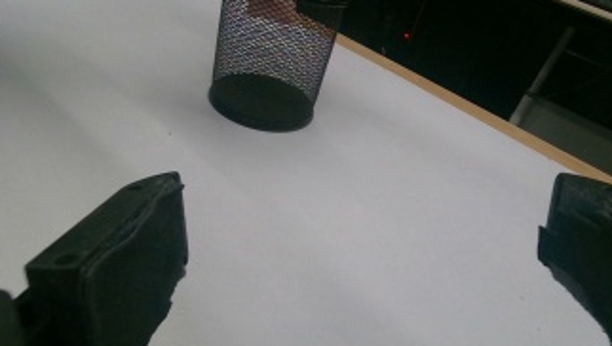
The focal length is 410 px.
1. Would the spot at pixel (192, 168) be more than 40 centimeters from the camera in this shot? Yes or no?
No.
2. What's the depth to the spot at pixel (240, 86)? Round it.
~29 centimeters.
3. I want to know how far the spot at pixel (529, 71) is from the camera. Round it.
~150 centimeters.
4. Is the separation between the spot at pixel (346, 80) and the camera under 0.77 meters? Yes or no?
Yes.
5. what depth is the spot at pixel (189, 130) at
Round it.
~28 centimeters.
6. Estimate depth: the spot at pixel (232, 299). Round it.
~18 centimeters.
